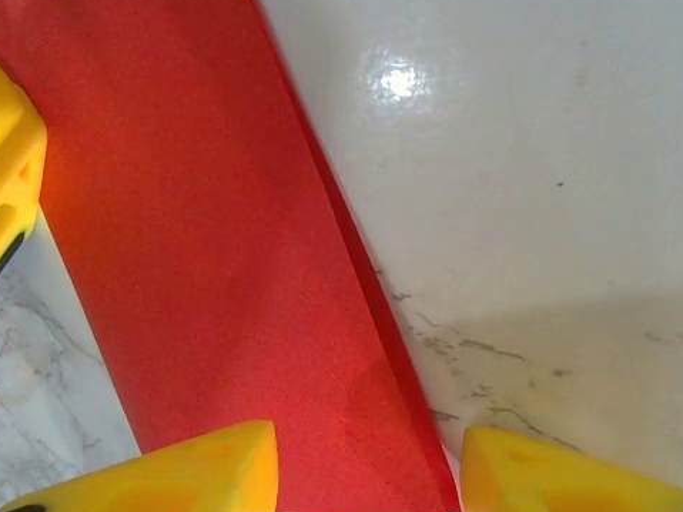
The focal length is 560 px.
- Would you say the surface at (176, 12) sits under 22 centimeters away from the camera?
- yep
- Would you say the surface at (126, 400) sits under 29 centimeters away from the camera?
- yep
- Would you say the surface at (60, 177) sits under 22 centimeters away from the camera?
- yep
- Would you say the surface at (666, 465) sits under 13 centimeters away from the camera?
- yep
- Would you say the surface at (582, 164) sits under 10 centimeters away from the camera?
- yep
- Would you say the surface at (619, 144) sits under 9 centimeters away from the camera?
- yep
- The surface at (251, 364) from the surface at (619, 144), distance?
- 8.4 centimeters
- Measure how far the surface at (666, 465) and the surface at (126, 400) are from each other.
- 13.8 centimeters
